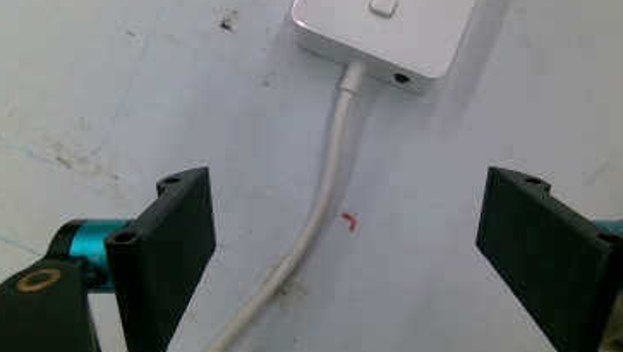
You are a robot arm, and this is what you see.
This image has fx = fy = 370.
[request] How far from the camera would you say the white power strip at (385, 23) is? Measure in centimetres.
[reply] Approx. 19.1 centimetres
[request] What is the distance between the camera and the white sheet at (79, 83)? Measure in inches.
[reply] Approx. 8.8 inches
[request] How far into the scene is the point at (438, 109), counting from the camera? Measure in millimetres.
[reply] Approx. 216 millimetres
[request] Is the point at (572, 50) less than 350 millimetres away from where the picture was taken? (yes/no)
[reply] Yes
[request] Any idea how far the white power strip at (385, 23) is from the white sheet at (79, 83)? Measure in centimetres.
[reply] Approx. 18.1 centimetres
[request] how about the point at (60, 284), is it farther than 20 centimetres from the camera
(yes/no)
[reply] No
